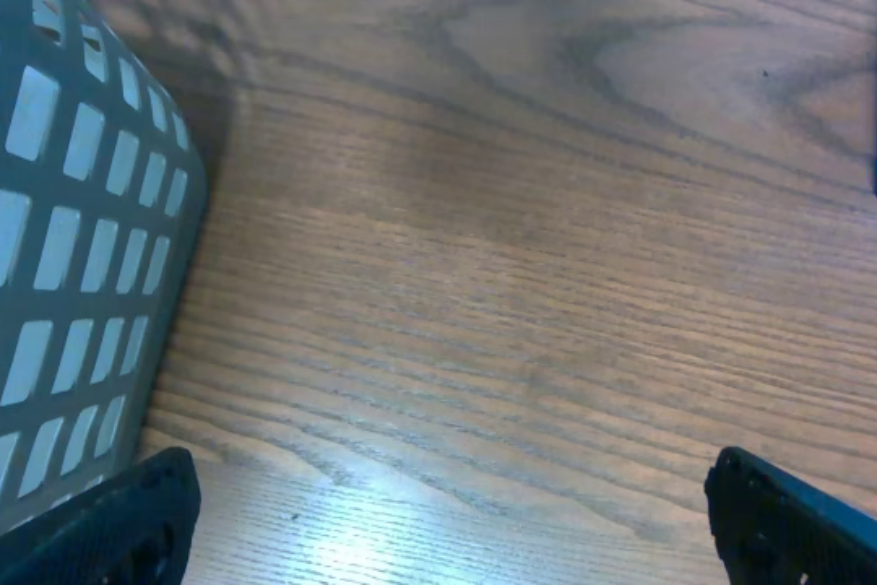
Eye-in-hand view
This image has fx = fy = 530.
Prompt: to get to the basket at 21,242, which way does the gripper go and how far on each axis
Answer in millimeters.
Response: Left 122 millimeters / up 19 millimeters / forward 69 millimeters

